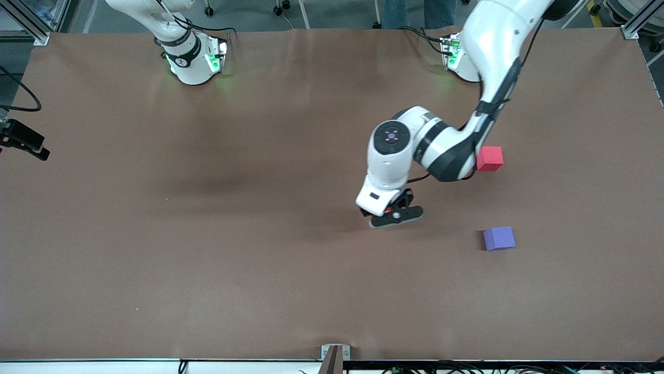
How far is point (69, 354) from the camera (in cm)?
97.0
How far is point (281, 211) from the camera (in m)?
1.12
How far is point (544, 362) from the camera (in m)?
0.95
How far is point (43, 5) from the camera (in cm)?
234.2
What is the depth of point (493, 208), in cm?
110.2
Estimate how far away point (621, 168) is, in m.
1.15
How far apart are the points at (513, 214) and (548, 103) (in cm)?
46.6
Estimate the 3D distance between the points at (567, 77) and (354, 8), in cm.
163.1
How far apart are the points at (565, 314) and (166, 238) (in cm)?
121.9
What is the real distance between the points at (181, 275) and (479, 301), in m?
0.90
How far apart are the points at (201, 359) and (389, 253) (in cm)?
62.0
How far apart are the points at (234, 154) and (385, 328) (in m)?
0.74
